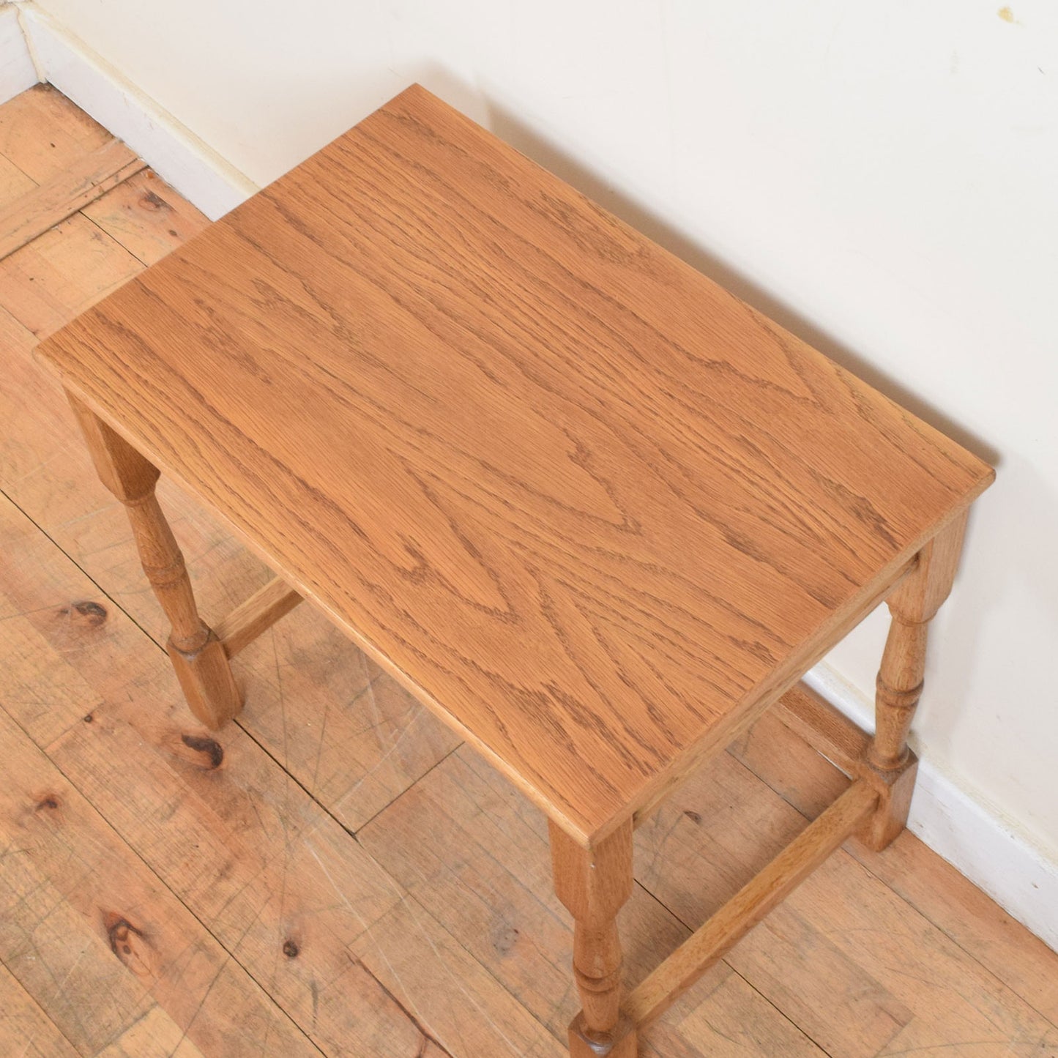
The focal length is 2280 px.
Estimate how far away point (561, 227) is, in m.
1.90
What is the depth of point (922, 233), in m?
1.70
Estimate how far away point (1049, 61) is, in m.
1.54
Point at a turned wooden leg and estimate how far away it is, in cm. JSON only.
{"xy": [908, 679], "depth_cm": 196.1}
